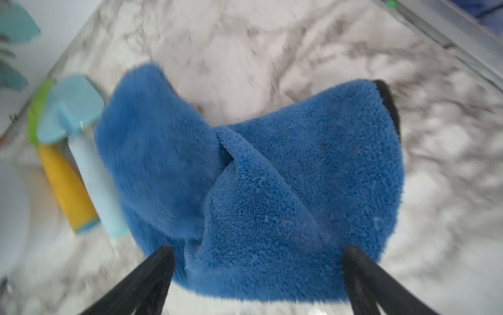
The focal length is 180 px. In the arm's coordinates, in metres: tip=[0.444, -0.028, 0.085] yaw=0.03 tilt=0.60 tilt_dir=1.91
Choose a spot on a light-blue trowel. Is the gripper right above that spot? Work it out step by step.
Light-blue trowel: at (74, 109)
Spot straight below the gripper: (274, 222)
Offset right in the image ≈ -0.220 m
Offset up in the image ≈ 0.108 m
Image right, in the arm's axes = (cos(yaw), sin(yaw)) = (cos(0.03), sin(0.03)) = (1.000, 0.030)
Image up, in the arm's axes = (-sin(yaw), cos(yaw)) = (-0.030, 1.000)
Move = offset right × image right + offset up × image up = -0.220 × (1.000, 0.030) + 0.108 × (-0.030, 1.000) = (-0.223, 0.101) m
New position = tip + move = (0.444, -0.028) + (-0.223, 0.101) = (0.221, 0.073) m
Length of the move = √((-0.223)² + 0.101²) = 0.245 m
Lined up (within 0.02 m)? 0.245 ≥ 0.02, so no
